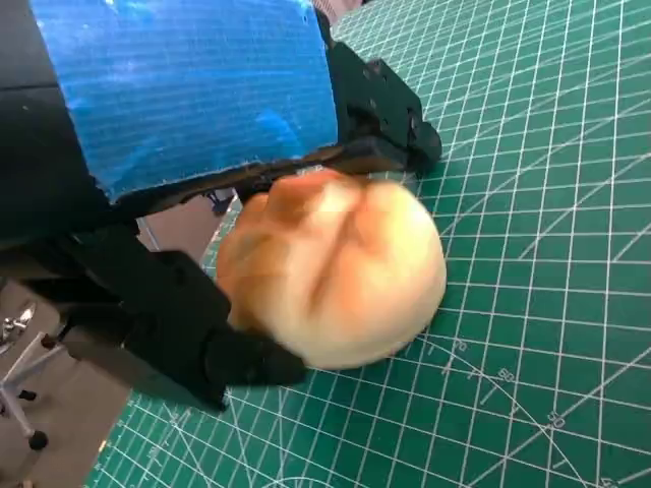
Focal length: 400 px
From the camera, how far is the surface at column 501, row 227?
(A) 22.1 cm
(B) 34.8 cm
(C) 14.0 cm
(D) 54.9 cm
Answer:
C
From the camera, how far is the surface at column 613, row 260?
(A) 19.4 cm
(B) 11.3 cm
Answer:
B
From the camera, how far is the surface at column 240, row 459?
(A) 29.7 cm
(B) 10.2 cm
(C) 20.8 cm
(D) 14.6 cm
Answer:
D
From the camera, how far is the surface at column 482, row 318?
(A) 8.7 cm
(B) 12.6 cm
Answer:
B
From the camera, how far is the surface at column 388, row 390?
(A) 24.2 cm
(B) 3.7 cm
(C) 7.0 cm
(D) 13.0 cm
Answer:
D
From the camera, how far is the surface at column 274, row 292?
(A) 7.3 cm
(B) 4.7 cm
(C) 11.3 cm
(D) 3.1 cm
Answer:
C
